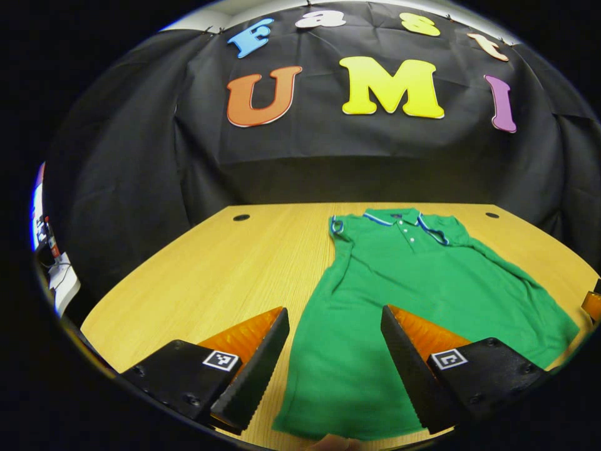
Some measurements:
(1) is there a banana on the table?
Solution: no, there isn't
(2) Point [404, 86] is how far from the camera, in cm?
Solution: Estimated at 43.1 cm.
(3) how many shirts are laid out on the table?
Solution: just one
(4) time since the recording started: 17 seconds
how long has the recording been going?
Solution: it has been going for 17 seconds.
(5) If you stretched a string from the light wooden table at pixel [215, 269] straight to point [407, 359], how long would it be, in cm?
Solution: Roughly 34.2 cm in a straight line.
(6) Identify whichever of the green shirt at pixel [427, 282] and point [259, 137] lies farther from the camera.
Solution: Looks like point [259, 137].
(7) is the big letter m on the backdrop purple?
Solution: no, the m is yellow
